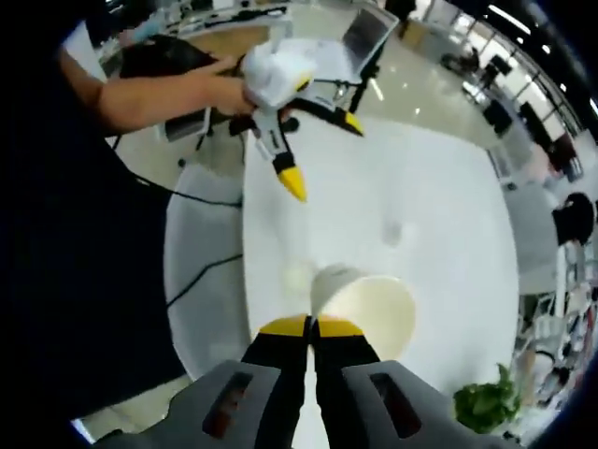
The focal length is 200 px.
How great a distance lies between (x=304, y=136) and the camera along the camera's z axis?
1.761 feet

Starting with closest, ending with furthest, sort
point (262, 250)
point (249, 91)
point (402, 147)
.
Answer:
point (249, 91) < point (262, 250) < point (402, 147)

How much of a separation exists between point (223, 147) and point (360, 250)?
133.9 centimetres

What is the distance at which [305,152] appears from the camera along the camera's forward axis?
0.521 meters

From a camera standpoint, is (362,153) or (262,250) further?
(362,153)

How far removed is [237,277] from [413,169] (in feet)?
1.985

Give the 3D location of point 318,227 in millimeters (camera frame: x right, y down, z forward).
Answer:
(22, 1, 466)

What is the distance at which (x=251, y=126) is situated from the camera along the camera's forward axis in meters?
0.219

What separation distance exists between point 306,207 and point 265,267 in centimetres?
17.0

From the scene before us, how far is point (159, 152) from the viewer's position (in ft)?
4.095

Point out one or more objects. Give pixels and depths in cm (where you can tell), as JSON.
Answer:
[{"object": "white paper cup", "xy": [367, 314]}, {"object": "table", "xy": [439, 214], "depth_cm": 53.4}]

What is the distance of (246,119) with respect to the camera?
0.215 meters

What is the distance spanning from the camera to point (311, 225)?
1.525 ft

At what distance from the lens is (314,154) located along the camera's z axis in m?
0.522

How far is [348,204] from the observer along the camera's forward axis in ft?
1.618

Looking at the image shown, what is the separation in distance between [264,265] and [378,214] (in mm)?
313

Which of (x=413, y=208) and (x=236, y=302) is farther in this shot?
(x=413, y=208)

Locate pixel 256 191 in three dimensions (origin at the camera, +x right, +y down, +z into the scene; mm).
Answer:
(-129, -89, 469)
